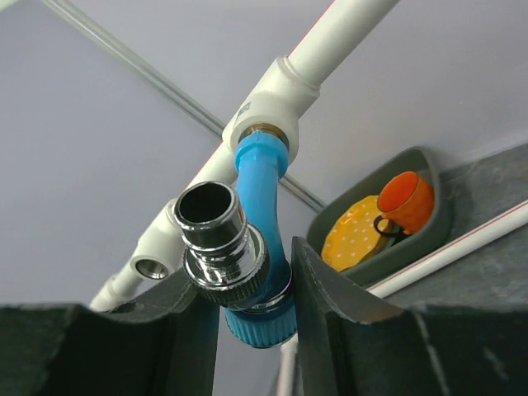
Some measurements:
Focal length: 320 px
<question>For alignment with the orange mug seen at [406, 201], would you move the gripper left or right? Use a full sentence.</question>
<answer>Relative to the end effector, the orange mug seen at [406, 201] falls on the right.</answer>
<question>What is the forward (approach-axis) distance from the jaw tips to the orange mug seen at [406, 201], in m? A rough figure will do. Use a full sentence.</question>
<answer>The forward offset of the orange mug seen at [406, 201] from the gripper's fingertips along the approach axis is 0.25 m.</answer>
